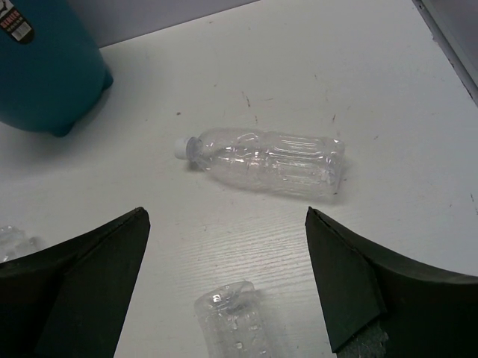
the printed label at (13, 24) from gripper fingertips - 39 centimetres
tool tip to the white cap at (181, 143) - 25 centimetres
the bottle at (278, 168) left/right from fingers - right by 6 centimetres
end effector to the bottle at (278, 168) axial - 17 centimetres
